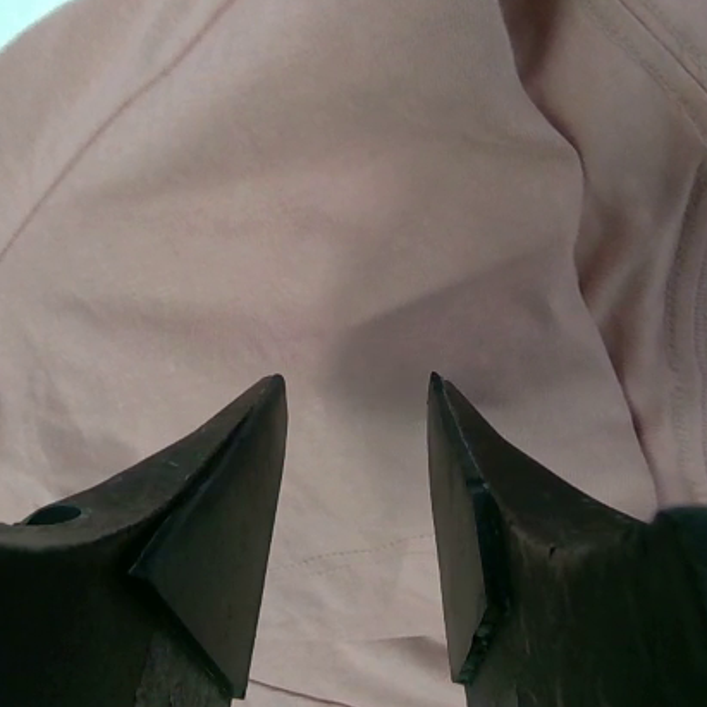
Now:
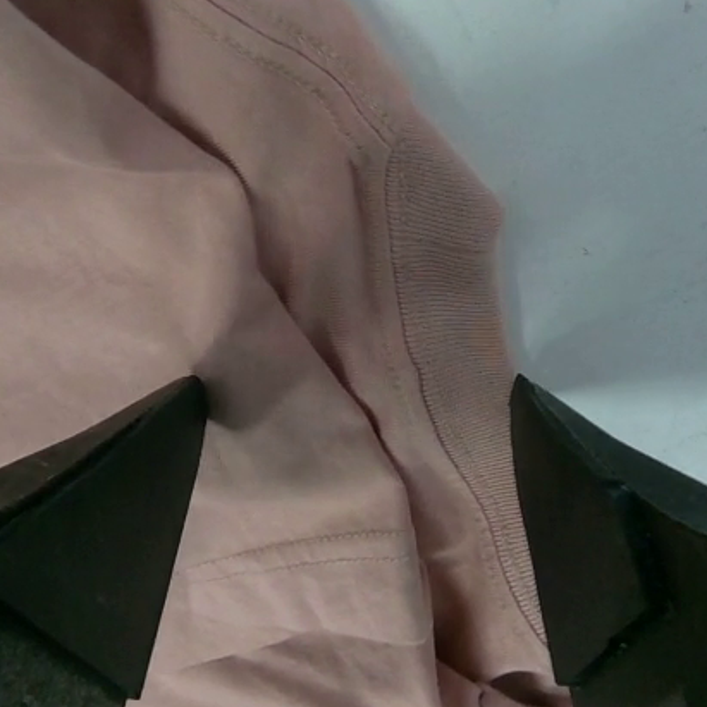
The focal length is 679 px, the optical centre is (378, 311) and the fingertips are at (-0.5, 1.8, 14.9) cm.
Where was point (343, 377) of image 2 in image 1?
[621, 374]
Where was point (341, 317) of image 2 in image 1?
[638, 315]
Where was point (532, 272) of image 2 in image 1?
out of view
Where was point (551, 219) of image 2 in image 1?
out of view
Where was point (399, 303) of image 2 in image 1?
[697, 308]
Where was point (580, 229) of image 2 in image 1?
out of view
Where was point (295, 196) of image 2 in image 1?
[631, 195]
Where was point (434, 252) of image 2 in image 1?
out of view
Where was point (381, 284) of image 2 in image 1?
[683, 287]
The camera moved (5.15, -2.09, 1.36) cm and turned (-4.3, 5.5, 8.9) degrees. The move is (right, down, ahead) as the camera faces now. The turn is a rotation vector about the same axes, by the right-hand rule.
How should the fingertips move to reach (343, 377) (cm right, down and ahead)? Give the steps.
Match in image 1: (621, 374)
Lens distortion: small
Corrected for the turn = (621, 374) rotated by (4.3, -5.5, -8.9) degrees = (552, 290)
Shift in x = 552 - 343 = 209 px
Pixels from centre = 552 - 378 = 174 px
Depth = (focal length * move right - pixels from centre * move ahead) / shift = (679 * 5.15 - 174 * 1.36) / 209 = (3496.85 - 236.64) / 209 = 3260.21 / 209 = 15.6 cm
Right of the camera = (x - centre x) * depth / focal length = (343 - 378) * 15.6 / 679 = -0.8 cm
Down from the camera = (y - centre y) * depth / focal length = (377 - 311) * 15.6 / 679 = 1.5 cm
From the fingertips = (right, down, depth) - fingertips = (-0.8, 1.5, 15.6) - (-0.5, 1.8, 14.9) = (-0.3, -0.3, 0.7) cm
Between the fingers? maybe
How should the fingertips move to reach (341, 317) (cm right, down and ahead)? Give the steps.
Match in image 1: (638, 315)
Lens distortion: small
Corrected for the turn = (638, 315) rotated by (4.3, -5.5, -8.9) degrees = (561, 231)
Shift in x = 561 - 341 = 220 px
Pixels from centre = 561 - 378 = 183 px
Depth = (focal length * move right - pixels from centre * move ahead) / shift = (679 * 5.15 - 183 * 1.36) / 220 = (3496.85 - 248.88) / 220 = 3247.97 / 220 = 14.8 cm
Right of the camera = (x - centre x) * depth / focal length = (341 - 378) * 14.8 / 679 = -0.8 cm
Down from the camera = (y - centre y) * depth / focal length = (317 - 311) * 14.8 / 679 = 0.1 cm
From the fingertips = (right, down, depth) - fingertips = (-0.8, 0.1, 14.8) - (-0.5, 1.8, 14.9) = (-0.3, -1.7, -0.1) cm
Between the fingers? maybe
